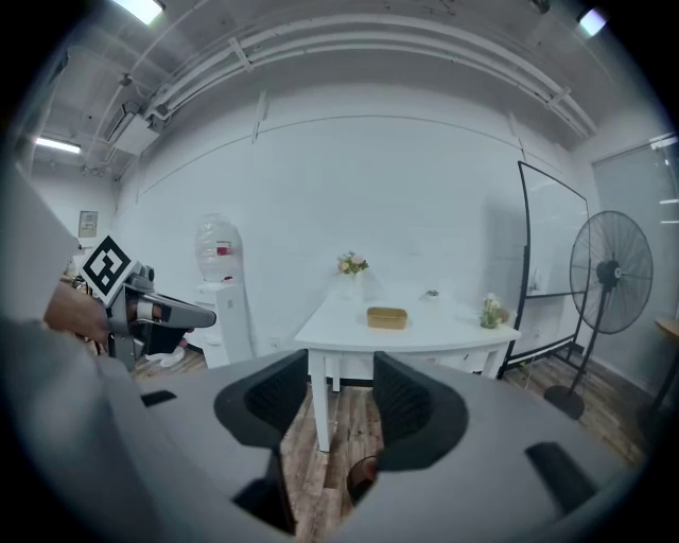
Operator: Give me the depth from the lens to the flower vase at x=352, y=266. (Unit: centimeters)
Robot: Estimated at 90.5 cm.
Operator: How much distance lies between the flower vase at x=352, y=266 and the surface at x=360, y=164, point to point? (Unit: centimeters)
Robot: About 72.8 cm.
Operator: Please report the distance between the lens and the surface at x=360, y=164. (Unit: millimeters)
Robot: About 998 mm.
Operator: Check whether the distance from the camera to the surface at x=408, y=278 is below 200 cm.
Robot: yes
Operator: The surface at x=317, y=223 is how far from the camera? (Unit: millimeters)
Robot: Looks like 1062 mm.
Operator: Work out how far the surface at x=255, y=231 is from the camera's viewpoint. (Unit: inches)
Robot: 44.0 in from the camera.
